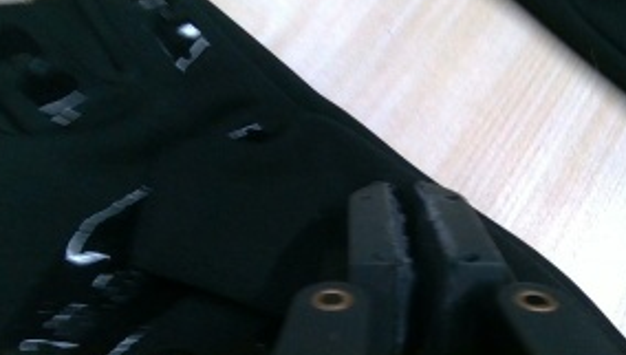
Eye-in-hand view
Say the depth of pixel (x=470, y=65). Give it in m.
0.147m
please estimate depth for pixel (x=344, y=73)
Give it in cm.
14.3cm
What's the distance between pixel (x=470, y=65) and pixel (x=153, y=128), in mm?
95mm
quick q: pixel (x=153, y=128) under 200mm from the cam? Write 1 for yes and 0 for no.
1
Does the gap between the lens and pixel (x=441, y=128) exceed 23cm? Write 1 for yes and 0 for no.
0
